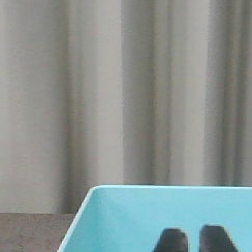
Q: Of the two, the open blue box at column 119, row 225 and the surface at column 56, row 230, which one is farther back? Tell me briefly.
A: Looks like the surface at column 56, row 230.
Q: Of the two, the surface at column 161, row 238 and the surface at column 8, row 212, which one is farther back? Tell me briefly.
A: Looks like the surface at column 8, row 212.
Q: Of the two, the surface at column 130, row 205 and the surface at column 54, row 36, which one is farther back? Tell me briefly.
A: Looks like the surface at column 54, row 36.
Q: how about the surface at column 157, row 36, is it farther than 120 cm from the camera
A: no
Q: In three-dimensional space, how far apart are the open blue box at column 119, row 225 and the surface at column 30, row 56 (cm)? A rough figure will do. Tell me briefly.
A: Looks like 27 cm.
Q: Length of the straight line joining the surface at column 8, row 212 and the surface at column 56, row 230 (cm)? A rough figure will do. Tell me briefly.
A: Around 10 cm, point to point.
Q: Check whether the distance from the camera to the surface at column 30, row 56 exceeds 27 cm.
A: yes
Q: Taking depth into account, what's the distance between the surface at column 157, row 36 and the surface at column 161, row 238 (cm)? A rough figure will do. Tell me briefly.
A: 59 cm or so.
